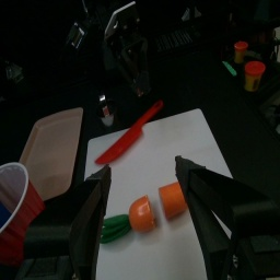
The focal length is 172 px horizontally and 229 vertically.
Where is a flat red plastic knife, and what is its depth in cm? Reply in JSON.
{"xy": [129, 134], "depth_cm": 38.5}
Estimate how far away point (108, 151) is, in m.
0.369
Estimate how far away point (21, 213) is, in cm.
21.0
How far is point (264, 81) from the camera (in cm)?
61.8
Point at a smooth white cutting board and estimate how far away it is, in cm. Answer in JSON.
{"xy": [208, 142], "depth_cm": 34.0}
